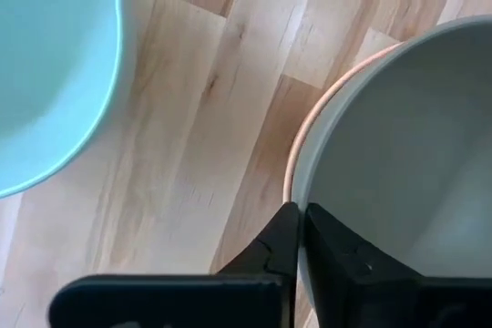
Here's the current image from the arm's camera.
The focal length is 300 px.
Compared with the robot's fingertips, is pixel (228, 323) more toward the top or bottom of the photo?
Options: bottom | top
bottom
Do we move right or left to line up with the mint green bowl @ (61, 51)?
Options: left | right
left
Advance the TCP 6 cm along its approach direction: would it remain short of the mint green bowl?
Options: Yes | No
Yes
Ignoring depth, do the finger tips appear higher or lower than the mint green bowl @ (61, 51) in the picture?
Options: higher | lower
lower
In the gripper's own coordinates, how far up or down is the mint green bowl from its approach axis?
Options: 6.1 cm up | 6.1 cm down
6.1 cm up
